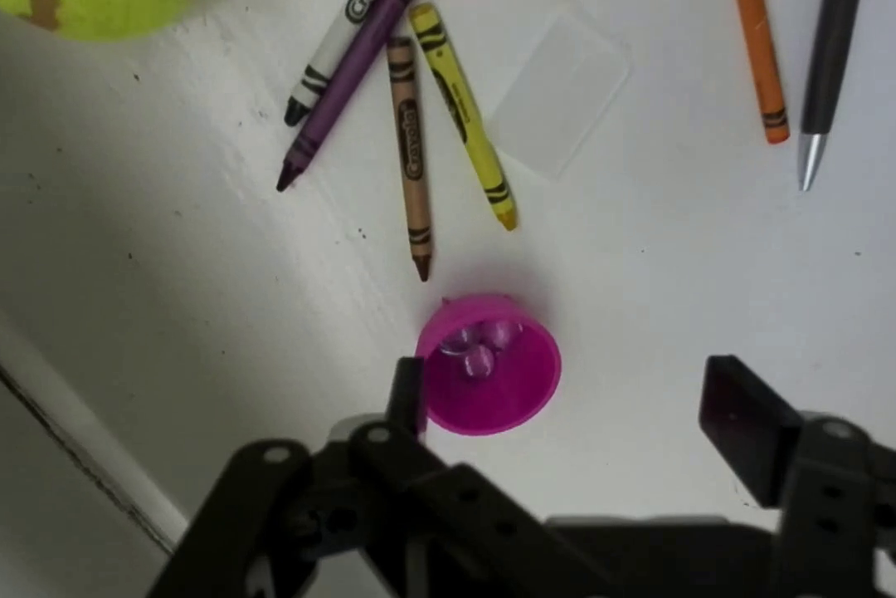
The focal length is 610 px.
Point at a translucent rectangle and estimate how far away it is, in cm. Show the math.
Pixel: (561, 95)
Endpoints: (520, 71), (597, 123)
Apparent span = √((597 - 520)² + (123 - 71)²) = 93 px
Actual span ≈ 3.6 cm
Depth = focal length · actual span / apparent span = 610 · 3.6 / 93 = 23.6 cm
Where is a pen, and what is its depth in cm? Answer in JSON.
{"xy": [825, 75], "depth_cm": 22.8}
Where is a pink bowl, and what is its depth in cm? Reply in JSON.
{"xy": [500, 399], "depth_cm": 25.8}
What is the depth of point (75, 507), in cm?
27.4
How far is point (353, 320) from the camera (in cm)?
25.4
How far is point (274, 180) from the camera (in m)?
0.222
